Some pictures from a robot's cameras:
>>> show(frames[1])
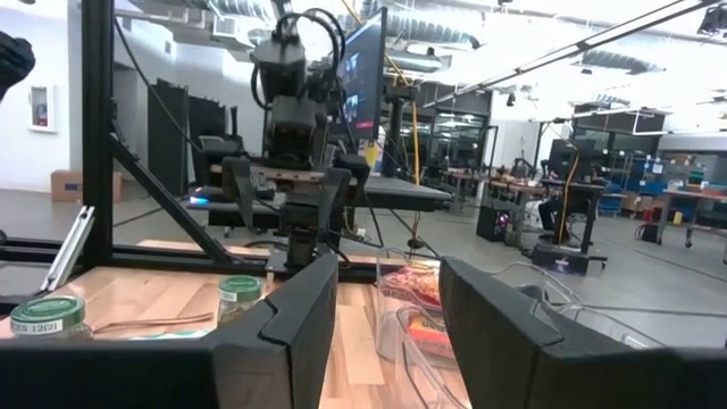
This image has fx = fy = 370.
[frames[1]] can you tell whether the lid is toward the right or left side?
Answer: Left.
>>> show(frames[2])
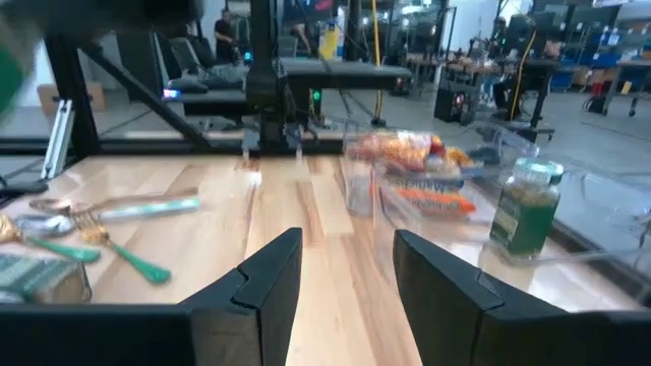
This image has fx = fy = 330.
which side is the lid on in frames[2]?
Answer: Right.
